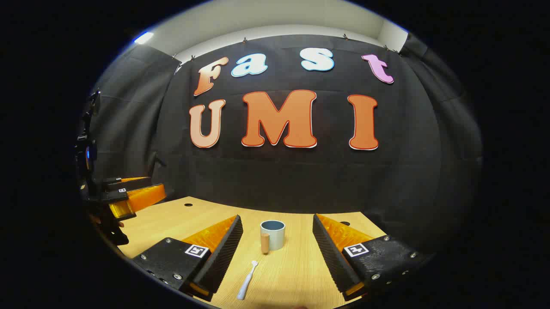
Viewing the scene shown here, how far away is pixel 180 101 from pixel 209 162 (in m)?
0.620

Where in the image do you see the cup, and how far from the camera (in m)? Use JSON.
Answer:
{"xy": [272, 234], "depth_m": 0.342}

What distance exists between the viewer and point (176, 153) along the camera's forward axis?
32.39 inches

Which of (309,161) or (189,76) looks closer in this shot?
(309,161)

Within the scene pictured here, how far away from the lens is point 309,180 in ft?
2.109

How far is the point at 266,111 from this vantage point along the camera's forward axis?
647mm

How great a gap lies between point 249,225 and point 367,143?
692mm

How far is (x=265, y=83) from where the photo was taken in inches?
25.33

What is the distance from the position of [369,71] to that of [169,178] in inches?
62.41

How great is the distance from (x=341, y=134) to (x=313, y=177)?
271mm

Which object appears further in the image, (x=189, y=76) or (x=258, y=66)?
(x=189, y=76)

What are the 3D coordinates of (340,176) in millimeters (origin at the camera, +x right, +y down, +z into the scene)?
(310, 100, 607)

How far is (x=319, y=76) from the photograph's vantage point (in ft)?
1.925

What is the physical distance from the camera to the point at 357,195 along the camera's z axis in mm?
595

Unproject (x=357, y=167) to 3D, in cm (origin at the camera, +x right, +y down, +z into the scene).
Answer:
(39.5, 4.9, 58.2)

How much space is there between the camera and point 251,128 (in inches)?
26.54

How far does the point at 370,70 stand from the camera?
513mm
